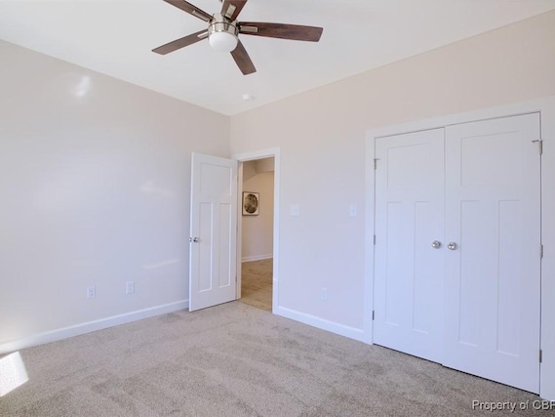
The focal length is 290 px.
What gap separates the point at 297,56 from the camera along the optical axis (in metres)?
2.61

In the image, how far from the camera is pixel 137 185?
324 centimetres

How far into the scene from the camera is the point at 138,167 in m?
3.25

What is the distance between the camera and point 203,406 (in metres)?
1.82

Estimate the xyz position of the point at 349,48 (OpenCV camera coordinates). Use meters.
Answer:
(0.61, -1.37, 2.51)

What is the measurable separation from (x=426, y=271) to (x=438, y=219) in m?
0.46

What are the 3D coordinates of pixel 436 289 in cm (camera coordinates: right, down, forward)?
(133, 68, 250)

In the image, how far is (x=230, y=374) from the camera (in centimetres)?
219

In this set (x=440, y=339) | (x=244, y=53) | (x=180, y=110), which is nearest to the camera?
(x=244, y=53)

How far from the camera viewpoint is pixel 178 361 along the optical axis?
2.35 metres

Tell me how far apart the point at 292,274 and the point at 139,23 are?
9.27ft

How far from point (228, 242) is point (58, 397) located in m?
2.41

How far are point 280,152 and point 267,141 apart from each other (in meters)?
0.28

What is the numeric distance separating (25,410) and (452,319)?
3061 millimetres

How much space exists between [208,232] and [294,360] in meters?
1.91

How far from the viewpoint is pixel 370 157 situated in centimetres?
284

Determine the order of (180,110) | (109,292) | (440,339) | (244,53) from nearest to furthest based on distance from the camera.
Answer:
(244,53) → (440,339) → (109,292) → (180,110)

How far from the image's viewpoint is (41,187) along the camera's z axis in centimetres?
256

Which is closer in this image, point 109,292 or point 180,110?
point 109,292

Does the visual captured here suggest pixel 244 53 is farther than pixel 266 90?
No

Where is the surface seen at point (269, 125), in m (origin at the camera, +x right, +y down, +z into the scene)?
(-0.11, -1.07, 3.74)

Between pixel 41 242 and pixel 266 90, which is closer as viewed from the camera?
pixel 41 242

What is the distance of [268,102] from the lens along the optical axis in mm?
3717
